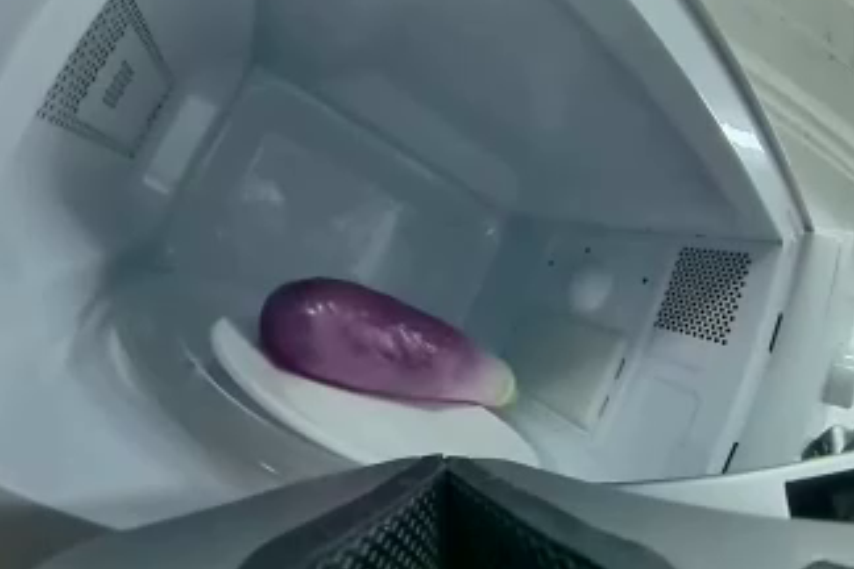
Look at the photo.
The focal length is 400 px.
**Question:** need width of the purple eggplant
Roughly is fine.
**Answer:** 41 millimeters.

